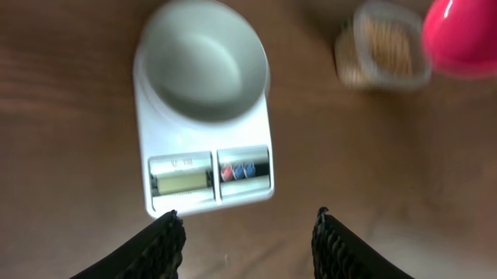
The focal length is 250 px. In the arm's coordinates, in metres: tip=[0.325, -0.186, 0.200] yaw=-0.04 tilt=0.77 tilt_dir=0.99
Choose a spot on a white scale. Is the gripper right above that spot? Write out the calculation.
White scale: at (207, 158)
Where the gripper would land: (167, 201)
Gap right in the picture ≈ 0.040 m
Gap up in the picture ≈ 0.047 m
Picture right, in the arm's axes = (cos(yaw), sin(yaw)) = (cos(-0.04), sin(-0.04)) = (0.999, -0.040)
Picture up, in the arm's axes = (-sin(yaw), cos(yaw)) = (0.040, 0.999)
Move = gap right × picture right + gap up × picture up = 0.040 × (0.999, -0.040) + 0.047 × (0.040, 0.999) = (0.042, 0.045) m
Goal = tip + move = (0.325, -0.186) + (0.042, 0.045) = (0.367, -0.141) m
Distance to move = √(0.042² + 0.045²) = 0.062 m
Lined up (within 0.02 m)? 0.062 ≥ 0.02, so no
